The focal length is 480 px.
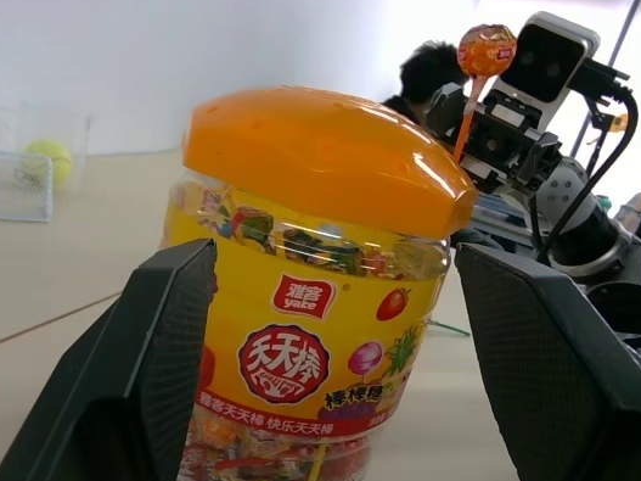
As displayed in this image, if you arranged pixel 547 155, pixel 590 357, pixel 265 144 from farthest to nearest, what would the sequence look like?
pixel 547 155
pixel 265 144
pixel 590 357

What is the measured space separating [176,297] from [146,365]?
1.5 centimetres

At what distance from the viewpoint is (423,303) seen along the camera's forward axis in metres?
0.169

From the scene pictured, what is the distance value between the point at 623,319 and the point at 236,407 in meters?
0.380

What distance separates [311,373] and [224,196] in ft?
0.214

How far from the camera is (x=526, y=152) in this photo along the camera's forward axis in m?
0.299

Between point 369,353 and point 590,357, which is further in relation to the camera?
point 369,353

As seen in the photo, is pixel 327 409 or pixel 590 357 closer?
pixel 590 357

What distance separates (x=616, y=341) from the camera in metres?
0.065

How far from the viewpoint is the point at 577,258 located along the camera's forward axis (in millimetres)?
414

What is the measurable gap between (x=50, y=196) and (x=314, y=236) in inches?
18.51

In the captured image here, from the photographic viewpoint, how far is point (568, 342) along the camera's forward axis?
0.065 m

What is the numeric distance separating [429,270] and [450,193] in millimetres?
28

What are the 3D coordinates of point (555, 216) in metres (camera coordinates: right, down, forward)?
(0.187, -0.020, 0.387)

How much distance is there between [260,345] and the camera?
6.13 inches

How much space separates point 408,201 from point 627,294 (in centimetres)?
35.2

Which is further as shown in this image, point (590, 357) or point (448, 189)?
point (448, 189)

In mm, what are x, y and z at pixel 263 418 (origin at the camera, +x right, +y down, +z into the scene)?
(-20, 61, 166)

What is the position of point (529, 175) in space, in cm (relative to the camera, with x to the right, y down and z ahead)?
(13.4, -4.1, 30.9)

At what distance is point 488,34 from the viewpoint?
0.746ft

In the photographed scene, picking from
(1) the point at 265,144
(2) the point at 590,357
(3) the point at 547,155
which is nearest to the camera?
(2) the point at 590,357

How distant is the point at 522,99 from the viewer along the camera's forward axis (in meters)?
0.298

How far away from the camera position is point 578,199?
37.0 cm
